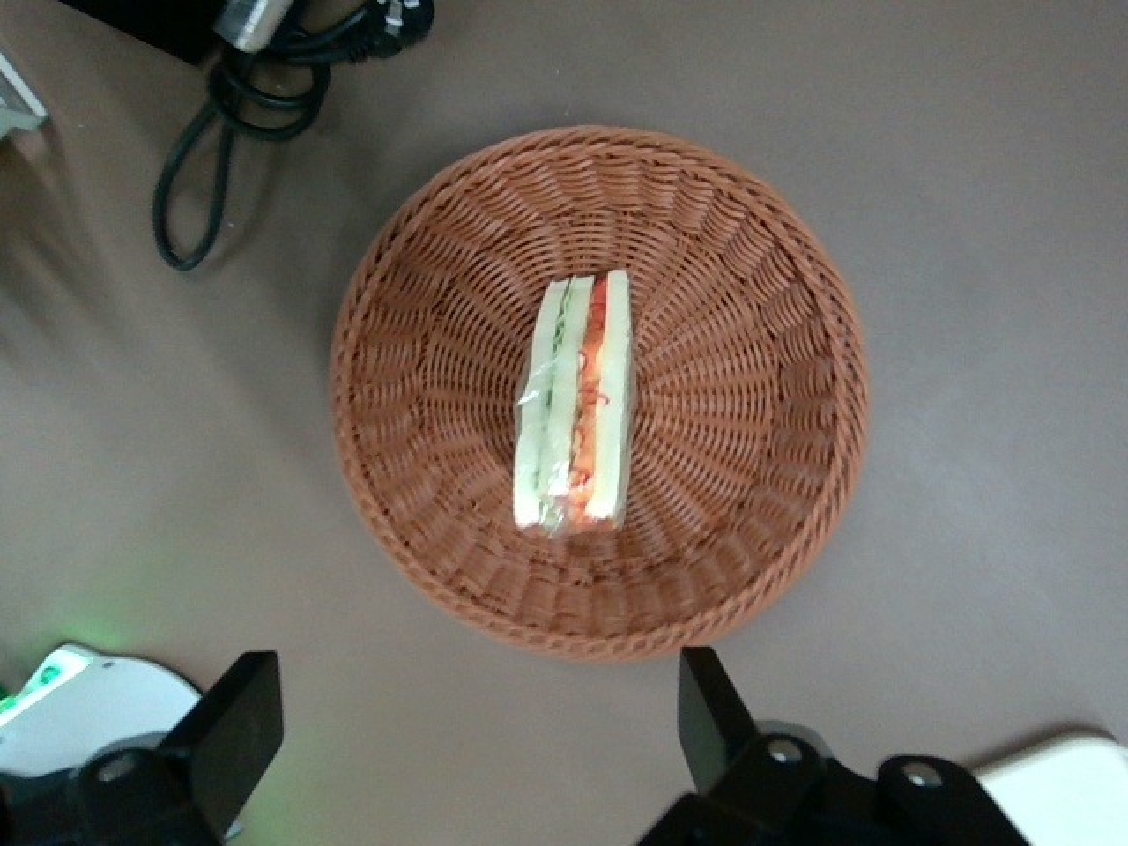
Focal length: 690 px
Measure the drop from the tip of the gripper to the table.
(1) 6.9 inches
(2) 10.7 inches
(2) 10.7 inches
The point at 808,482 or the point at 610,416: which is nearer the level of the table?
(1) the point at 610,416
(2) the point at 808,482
(2) the point at 808,482
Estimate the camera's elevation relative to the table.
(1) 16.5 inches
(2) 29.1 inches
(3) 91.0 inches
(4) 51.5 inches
(1) 16.5 inches
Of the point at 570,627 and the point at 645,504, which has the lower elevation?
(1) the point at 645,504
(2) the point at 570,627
(1) the point at 645,504
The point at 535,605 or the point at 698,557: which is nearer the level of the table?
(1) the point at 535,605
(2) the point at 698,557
(2) the point at 698,557
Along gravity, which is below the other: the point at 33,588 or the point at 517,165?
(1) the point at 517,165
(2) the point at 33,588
(2) the point at 33,588
